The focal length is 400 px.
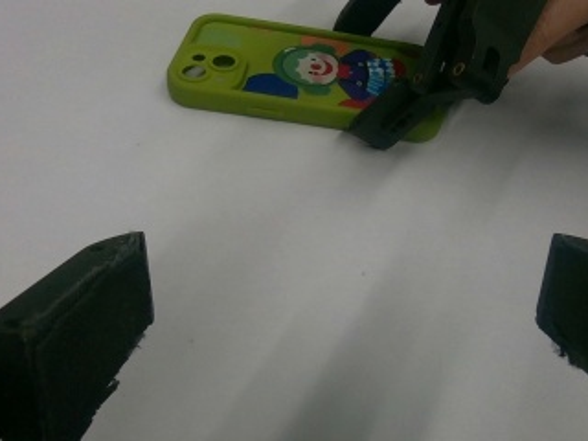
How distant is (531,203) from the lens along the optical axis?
19.6 centimetres

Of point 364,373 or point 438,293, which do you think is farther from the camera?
point 438,293

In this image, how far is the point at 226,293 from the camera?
15.9 centimetres

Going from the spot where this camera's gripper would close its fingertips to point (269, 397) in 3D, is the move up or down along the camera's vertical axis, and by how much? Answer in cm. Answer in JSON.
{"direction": "down", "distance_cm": 5.4}

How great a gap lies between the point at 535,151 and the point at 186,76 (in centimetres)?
19.5

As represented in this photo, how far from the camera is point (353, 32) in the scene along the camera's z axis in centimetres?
25.3

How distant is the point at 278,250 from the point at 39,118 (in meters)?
0.142

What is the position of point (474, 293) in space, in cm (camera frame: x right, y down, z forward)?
(7.7, 3.1, 16.6)

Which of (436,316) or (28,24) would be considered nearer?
(436,316)

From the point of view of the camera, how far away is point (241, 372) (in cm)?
14.2

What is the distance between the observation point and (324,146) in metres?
0.207

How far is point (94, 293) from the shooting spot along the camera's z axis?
0.068 metres

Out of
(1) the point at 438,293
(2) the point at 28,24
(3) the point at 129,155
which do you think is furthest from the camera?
(2) the point at 28,24

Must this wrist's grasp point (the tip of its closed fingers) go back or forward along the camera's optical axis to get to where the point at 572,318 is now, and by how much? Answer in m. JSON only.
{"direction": "back", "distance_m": 0.035}

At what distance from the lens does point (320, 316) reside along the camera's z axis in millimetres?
156

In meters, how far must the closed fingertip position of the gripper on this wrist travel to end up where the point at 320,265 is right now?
0.056

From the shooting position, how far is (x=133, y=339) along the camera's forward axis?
80 millimetres

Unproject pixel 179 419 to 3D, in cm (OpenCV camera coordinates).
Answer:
(-3.8, 6.6, 13.3)

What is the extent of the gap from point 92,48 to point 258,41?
9.9cm

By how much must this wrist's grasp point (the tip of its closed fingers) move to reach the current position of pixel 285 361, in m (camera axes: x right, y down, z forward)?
(-0.017, 0.044, 0.032)

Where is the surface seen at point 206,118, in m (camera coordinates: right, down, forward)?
(-0.046, -0.054, 0.213)

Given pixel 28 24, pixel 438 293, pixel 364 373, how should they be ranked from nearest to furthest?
1. pixel 364 373
2. pixel 438 293
3. pixel 28 24

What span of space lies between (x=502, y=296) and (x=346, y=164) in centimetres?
9.4

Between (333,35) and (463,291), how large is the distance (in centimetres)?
17.0

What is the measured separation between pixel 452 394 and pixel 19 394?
0.443ft

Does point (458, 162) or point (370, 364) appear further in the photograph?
point (458, 162)

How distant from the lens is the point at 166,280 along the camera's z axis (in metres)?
0.160
